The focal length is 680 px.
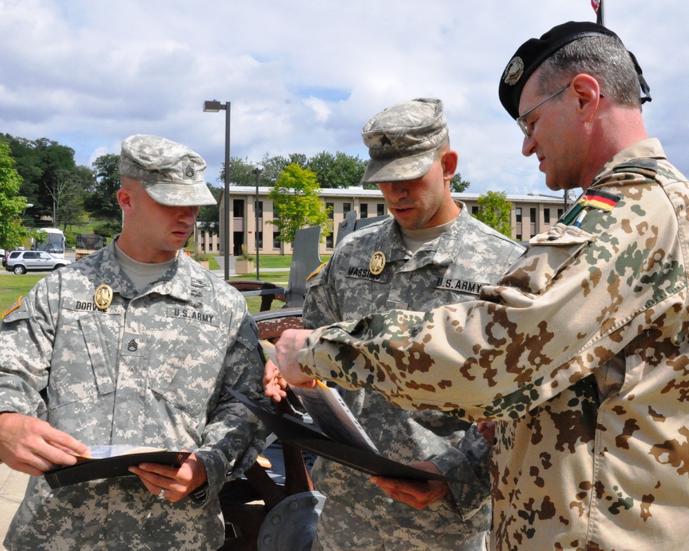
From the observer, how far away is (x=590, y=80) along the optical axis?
5.31 ft

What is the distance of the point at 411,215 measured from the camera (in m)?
2.59

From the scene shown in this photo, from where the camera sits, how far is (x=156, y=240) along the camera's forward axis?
257 cm

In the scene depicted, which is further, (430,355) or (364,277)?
(364,277)

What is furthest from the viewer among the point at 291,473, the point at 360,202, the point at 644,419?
the point at 360,202

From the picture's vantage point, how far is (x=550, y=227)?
4.97 ft

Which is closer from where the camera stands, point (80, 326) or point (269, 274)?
point (80, 326)

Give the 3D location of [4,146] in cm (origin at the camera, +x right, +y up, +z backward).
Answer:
(-1691, 642, -3394)

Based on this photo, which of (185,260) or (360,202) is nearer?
(185,260)

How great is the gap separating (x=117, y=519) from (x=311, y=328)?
100 centimetres

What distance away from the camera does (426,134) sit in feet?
8.29

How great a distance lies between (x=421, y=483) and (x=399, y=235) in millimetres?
978

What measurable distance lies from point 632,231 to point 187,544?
1.81 metres

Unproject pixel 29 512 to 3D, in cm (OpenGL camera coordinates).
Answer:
(-107, -80, -231)

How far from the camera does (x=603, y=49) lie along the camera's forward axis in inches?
65.1

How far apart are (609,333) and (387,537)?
1340 mm

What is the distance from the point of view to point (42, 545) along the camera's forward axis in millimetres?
2277

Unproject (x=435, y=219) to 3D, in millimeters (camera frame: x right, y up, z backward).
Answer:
(351, 217, -2643)

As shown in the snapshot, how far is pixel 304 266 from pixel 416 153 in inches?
261

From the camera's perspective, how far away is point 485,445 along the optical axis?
2.31 m

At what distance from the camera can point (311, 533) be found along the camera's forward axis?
2.97 meters

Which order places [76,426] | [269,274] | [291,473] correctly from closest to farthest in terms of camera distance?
[76,426]
[291,473]
[269,274]

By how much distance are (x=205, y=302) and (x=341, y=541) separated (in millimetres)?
1016
